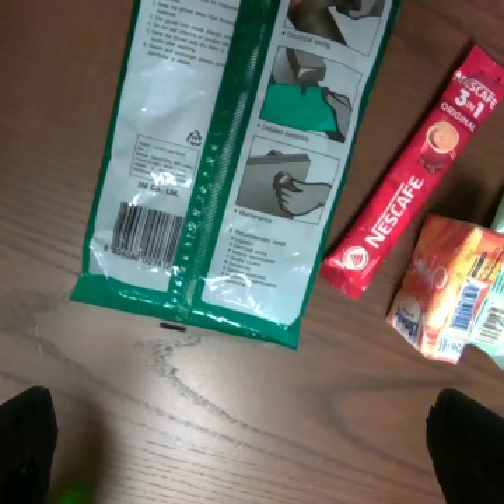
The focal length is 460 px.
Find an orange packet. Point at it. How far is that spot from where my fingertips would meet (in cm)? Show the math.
Where the fingertips would meet: at (234, 413), depth ≈ 9.5 cm
Orange packet: at (461, 251), depth ≈ 23.2 cm
Forward = object depth − fingertip depth = 23.2 − 9.5 = 13.7 cm
Right of the fingertips ≈ 11.5 cm
Down from the fingertips ≈ -3.4 cm
Distance = √(forward² + right² + down²) = √(13.7² + 11.5² + (-3.4)²) = 18.2 cm
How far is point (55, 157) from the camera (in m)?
0.257
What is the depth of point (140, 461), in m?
0.306
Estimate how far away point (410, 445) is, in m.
0.316
